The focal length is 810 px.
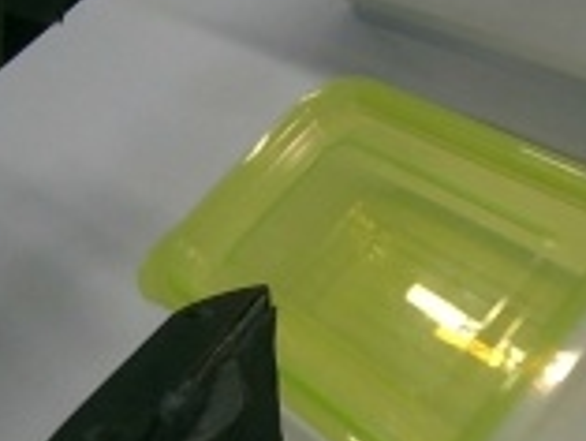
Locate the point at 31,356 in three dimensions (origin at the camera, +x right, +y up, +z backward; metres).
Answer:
(-0.109, -0.060, -0.380)

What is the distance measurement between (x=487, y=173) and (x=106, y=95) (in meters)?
0.27

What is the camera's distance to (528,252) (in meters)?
0.29

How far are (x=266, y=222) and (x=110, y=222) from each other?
0.13m

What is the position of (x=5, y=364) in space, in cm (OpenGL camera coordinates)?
(-12.1, -6.3, -38.4)

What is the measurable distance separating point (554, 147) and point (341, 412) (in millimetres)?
134

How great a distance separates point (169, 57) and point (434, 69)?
166 millimetres

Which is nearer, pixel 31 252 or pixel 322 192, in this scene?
pixel 322 192

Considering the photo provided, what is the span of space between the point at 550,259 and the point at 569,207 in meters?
0.04

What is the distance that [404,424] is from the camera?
272mm

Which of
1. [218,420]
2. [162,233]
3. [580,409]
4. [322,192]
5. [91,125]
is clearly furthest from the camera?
[91,125]

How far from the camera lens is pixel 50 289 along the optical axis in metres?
0.40

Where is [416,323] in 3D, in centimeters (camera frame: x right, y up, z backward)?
(4.5, -3.7, -29.4)

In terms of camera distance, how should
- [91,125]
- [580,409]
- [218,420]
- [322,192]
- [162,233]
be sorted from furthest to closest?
[91,125]
[162,233]
[322,192]
[580,409]
[218,420]

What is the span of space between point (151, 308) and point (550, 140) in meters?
0.18

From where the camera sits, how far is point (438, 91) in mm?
363

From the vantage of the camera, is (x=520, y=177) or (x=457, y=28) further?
(x=457, y=28)

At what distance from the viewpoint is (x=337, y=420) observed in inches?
10.41

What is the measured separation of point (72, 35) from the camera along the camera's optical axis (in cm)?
54.1

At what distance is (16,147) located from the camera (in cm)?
48.9

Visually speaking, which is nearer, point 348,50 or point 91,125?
point 348,50

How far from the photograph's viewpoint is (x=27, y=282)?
412mm

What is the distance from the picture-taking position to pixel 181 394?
0.08 metres
